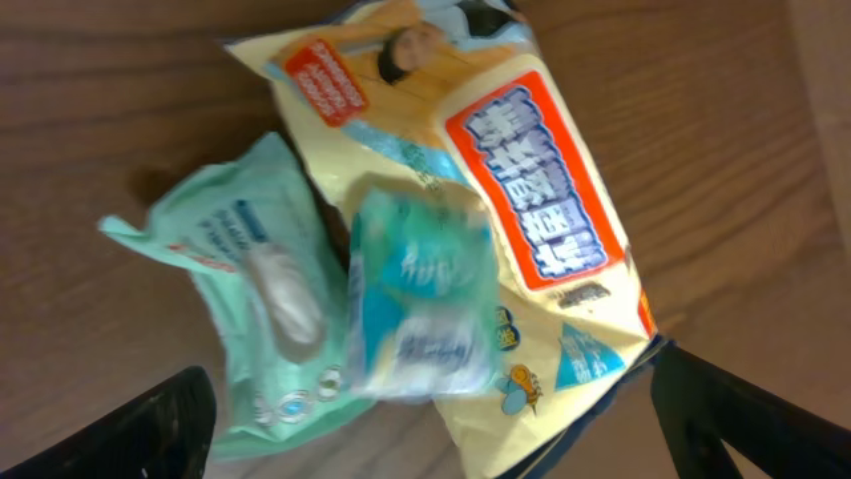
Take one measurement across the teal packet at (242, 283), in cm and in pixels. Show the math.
Physical size ≈ 11.3 cm
Edge pixels: (189, 177), (318, 435)
Apparent size = √((318 - 189)² + (435 - 177)²) = 288 px
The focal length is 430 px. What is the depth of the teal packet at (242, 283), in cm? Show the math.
Distance from the camera = focal length · physical size / apparent size = 430 · 11.3 / 288 = 16.9 cm
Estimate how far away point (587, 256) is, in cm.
17.6
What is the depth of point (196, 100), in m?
0.176
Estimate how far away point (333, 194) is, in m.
0.173
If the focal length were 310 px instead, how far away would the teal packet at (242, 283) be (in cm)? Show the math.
Distance from the camera = focal length · physical size / apparent size = 310 · 11.3 / 288 = 12.2 cm
